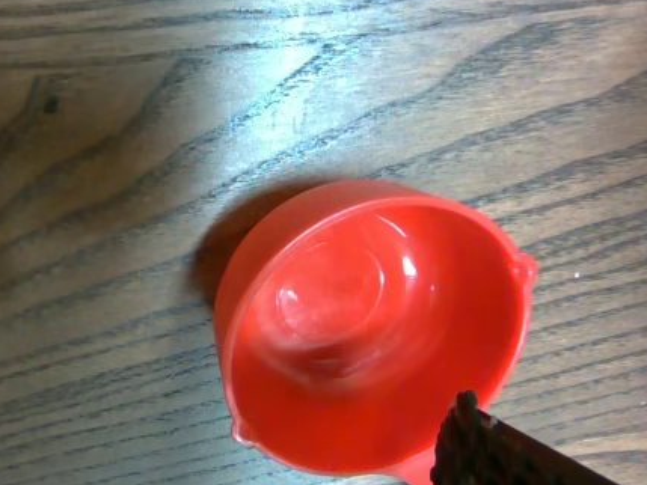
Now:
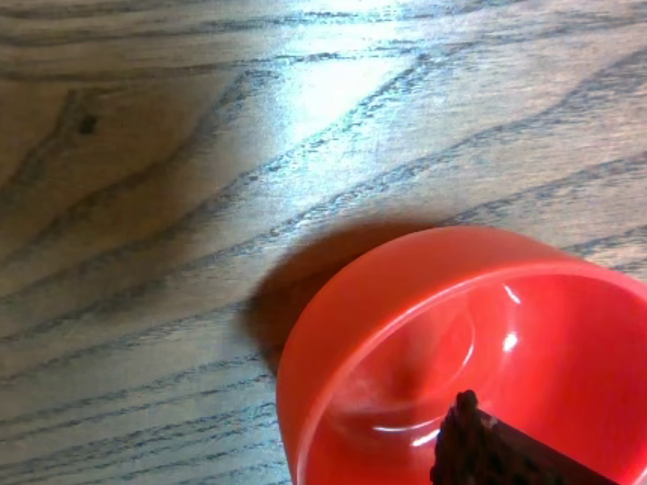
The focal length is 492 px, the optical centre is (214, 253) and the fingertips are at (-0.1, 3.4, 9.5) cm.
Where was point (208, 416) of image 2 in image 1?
[162, 357]
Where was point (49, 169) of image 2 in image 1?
[19, 143]
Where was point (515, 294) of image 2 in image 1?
[401, 229]
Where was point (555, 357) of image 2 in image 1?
[441, 283]
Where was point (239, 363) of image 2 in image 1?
[187, 309]
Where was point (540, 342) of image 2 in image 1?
[428, 271]
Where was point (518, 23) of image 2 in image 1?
[401, 18]
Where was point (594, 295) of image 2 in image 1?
[452, 226]
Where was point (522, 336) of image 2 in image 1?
[416, 267]
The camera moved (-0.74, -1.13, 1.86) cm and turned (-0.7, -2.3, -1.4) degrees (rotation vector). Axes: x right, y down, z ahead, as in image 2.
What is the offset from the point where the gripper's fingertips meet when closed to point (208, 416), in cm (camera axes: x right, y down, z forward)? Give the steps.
In image 1: (162, 357)
Lens distortion: small
Without the rotation = (162, 357) rotated by (0.7, 2.3, 1.4) degrees = (180, 349)
Shift in y = 349 - 416 = -67 px
Pixels from centre = 349 - 253 = 96 px
Depth = (focal length * move down - pixels from centre * move ahead) / shift = (492 * (-1.13) - 96 * 1.86) / (-67) = (-555.96 - 178.56) / (-67) = -734.52 / (-67) = 11.0 cm
Right of the camera = (x - centre x) * depth / focal length = (208 - 214) * 11.0 / 492 = -0.1 cm
Down from the camera = (y - centre y) * depth / focal length = (416 - 253) * 11.0 / 492 = 3.6 cm
Offset = (right, down, depth) - fingertips = (-0.1, 3.6, 11.0) - (-0.1, 3.4, 9.5) = (0.0, 0.2, 1.5) cm
Would the fingertips close on that exact spot? maybe
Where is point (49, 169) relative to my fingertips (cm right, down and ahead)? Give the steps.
In image 1: (19, 143)
Lens distortion: small
Without the rotation = (19, 143) rotated by (0.7, 2.3, 1.4) degrees = (44, 134)
Shift in y = 134 - 169 = -35 px
Pixels from centre = 134 - 253 = -119 px
Depth = (focal length * move down - pixels from centre * move ahead) / shift = (492 * (-1.13) - (-119) * 1.86) / (-35) = (-555.96 - (-221.34)) / (-35) = -334.62 / (-35) = 9.6 cm
Right of the camera = (x - centre x) * depth / focal length = (49 - 214) * 9.6 / 492 = -3.2 cm
Down from the camera = (y - centre y) * depth / focal length = (169 - 253) * 9.6 / 492 = -1.6 cm
Offset = (right, down, depth) - fingertips = (-3.2, -1.6, 9.6) - (-0.1, 3.4, 9.5) = (-3.1, -5.0, 0.1) cm
Would the fingertips close on that exact spot? no
